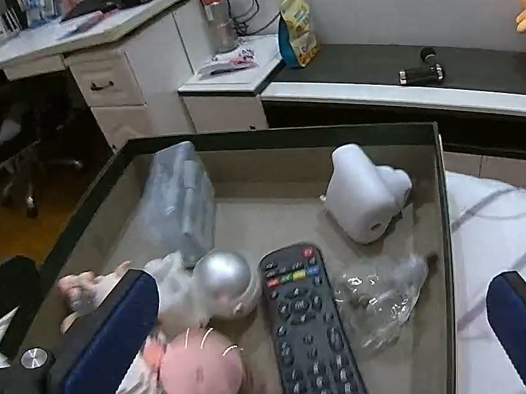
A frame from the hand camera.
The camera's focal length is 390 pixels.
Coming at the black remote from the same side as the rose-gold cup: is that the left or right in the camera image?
left

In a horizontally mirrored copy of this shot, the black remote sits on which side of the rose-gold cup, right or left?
left

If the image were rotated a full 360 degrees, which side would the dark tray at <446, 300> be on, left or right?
right

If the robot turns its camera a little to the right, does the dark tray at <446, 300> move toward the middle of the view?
yes

